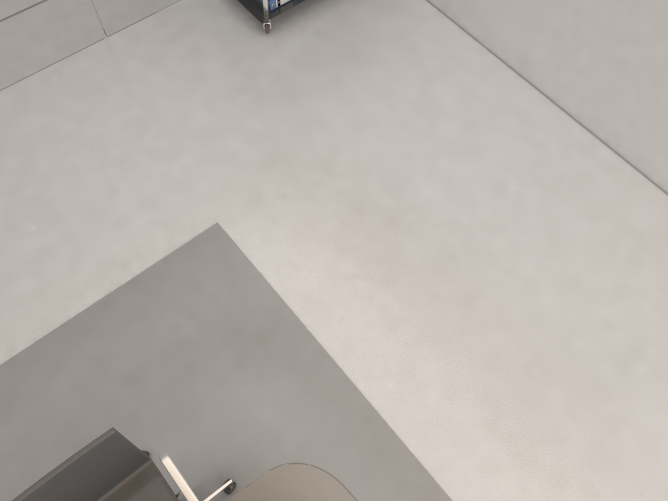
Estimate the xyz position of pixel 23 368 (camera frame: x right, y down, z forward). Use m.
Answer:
(-1.46, 0.56, 2.72)

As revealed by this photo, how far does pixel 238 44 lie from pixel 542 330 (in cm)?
252

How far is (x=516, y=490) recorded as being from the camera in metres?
2.56

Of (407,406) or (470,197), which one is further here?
(470,197)

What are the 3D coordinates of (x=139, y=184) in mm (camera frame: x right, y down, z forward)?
(-1074, -363, 3201)

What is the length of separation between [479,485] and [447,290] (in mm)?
937

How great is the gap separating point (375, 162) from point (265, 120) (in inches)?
27.7

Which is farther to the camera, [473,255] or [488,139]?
[488,139]

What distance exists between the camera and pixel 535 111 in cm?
354

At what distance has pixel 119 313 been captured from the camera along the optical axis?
2858mm

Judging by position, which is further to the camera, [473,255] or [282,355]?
[473,255]

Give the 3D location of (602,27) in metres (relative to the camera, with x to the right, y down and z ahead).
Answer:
(1.40, -1.17, 3.02)

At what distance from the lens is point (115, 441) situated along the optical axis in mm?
1886

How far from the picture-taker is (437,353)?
112 inches

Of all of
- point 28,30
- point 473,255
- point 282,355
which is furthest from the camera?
point 28,30

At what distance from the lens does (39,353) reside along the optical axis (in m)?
2.76

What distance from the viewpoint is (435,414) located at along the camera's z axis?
2700 millimetres

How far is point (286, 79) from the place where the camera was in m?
3.58

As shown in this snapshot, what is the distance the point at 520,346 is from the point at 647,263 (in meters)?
0.89

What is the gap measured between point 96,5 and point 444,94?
2172mm

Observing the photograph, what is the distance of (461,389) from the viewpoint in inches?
109

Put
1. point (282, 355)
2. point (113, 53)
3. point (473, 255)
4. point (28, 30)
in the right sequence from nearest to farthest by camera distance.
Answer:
point (282, 355)
point (473, 255)
point (28, 30)
point (113, 53)

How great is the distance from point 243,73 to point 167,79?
47 centimetres
